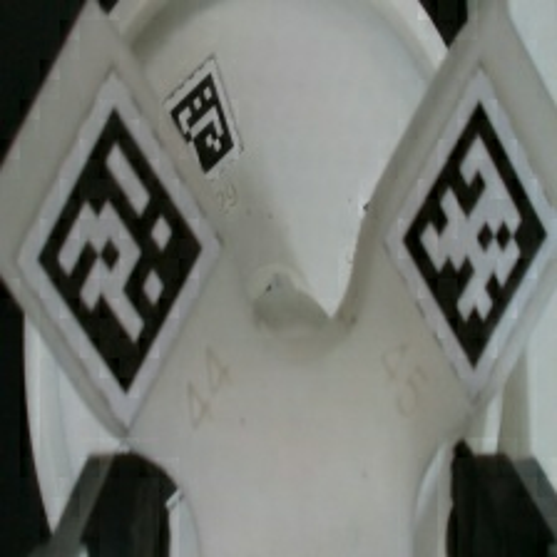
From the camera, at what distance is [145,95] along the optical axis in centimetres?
5.9

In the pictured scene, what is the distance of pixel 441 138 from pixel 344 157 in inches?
4.19

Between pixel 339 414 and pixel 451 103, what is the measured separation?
38 millimetres

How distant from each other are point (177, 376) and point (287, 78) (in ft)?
0.42

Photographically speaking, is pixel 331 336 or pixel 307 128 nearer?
pixel 331 336

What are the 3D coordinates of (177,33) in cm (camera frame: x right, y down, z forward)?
(-4.5, -5.8, 16.8)

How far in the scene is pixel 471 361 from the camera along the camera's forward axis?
0.07m

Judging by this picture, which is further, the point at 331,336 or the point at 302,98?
the point at 302,98

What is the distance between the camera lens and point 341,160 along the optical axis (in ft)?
0.58

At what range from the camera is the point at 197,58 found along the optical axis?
170 mm

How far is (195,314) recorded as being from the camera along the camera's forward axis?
6.1 centimetres

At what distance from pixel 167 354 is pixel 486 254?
0.06 m

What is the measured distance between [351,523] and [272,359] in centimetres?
2.2

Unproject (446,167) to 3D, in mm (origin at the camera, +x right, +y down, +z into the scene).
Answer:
(30, -11, 72)

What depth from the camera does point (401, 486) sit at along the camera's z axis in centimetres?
7.4

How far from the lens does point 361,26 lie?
17.3 centimetres

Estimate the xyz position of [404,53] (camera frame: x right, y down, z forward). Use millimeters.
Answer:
(54, -55, 174)

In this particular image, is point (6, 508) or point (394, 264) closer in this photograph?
point (394, 264)

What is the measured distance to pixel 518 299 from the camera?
0.07m

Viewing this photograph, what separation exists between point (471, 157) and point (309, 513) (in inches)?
1.83

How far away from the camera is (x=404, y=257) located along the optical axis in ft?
0.24
